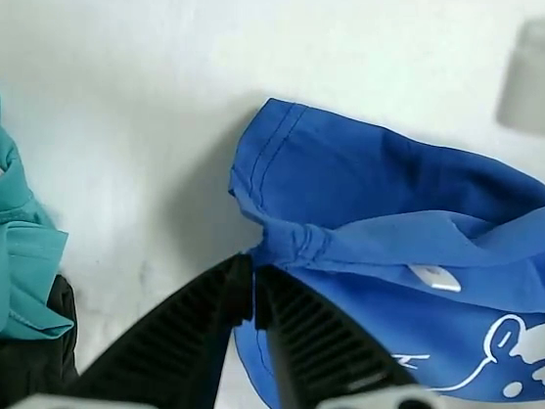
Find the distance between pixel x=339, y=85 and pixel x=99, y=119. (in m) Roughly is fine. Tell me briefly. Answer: I'd say 0.14 meters.
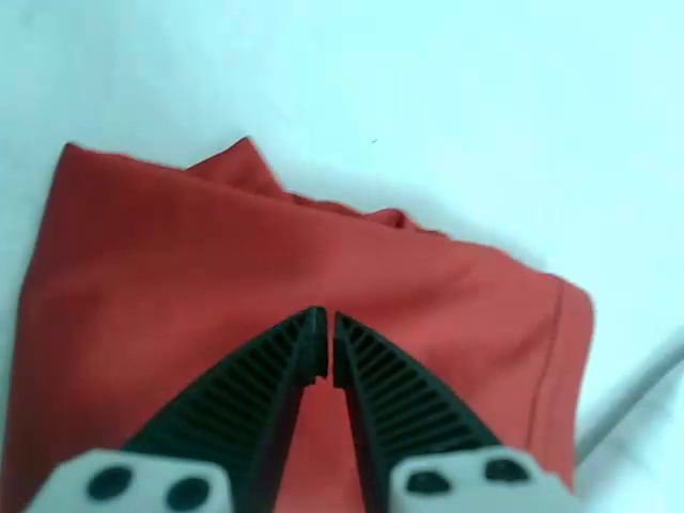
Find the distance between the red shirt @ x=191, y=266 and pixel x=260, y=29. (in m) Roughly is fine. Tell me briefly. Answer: I'd say 0.08 meters.
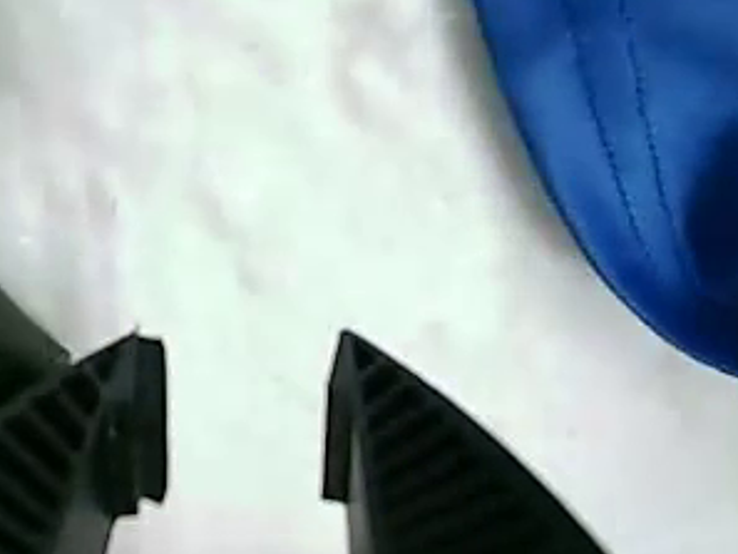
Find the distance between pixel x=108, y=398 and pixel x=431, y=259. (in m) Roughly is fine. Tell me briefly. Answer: I'd say 0.07 meters.
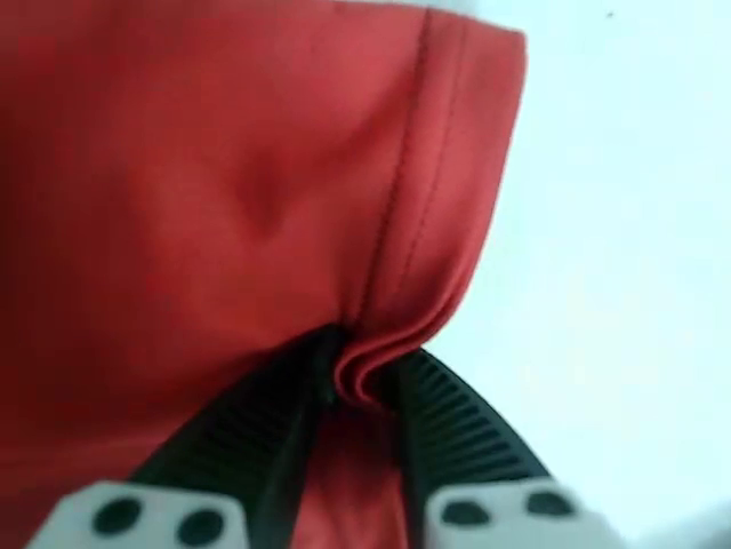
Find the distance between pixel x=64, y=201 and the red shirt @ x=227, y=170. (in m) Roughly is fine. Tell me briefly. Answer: I'd say 0.03 meters.
